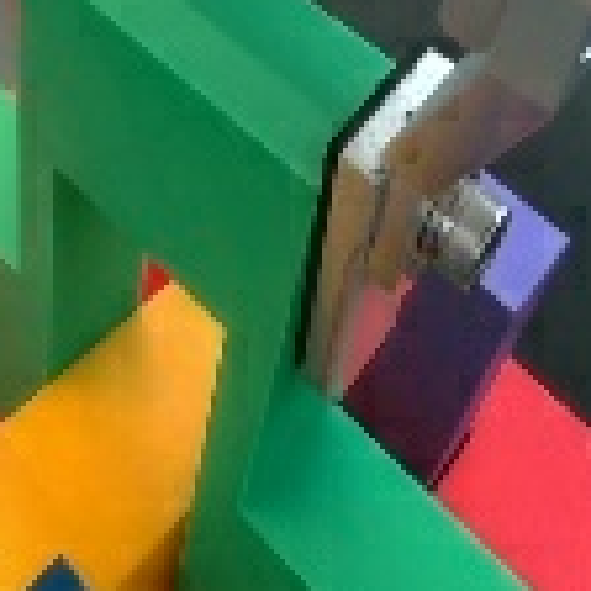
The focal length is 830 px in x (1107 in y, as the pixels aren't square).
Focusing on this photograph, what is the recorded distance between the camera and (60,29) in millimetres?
130

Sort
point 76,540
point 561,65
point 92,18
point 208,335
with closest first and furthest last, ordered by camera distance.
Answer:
1. point 561,65
2. point 92,18
3. point 76,540
4. point 208,335

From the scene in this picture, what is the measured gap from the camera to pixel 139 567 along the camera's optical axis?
158 mm

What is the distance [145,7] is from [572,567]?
163 millimetres

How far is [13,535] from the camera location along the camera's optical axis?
150 mm

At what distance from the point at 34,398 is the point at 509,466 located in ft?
0.446

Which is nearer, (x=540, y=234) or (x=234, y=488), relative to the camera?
(x=234, y=488)

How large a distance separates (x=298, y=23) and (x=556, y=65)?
0.049 m

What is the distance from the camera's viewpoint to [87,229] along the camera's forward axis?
0.525ft

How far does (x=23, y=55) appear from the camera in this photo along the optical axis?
13.8cm

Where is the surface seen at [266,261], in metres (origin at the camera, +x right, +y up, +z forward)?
(-0.004, 0.004, 0.120)

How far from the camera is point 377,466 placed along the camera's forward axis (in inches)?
6.25

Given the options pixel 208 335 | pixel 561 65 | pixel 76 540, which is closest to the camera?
pixel 561 65

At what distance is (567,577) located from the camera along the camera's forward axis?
0.225 m

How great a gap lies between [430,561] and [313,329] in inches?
1.77

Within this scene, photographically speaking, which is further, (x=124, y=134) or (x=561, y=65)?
(x=124, y=134)

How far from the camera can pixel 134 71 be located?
12.3cm

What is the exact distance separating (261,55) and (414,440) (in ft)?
0.364

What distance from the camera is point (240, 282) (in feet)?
0.409

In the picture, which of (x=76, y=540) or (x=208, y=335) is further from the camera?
(x=208, y=335)

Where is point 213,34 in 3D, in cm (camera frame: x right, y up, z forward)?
(-1.3, 2.9, 12.6)

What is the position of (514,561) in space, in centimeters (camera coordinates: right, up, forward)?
(5.6, -5.2, 22.2)

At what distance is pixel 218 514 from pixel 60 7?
0.071 meters
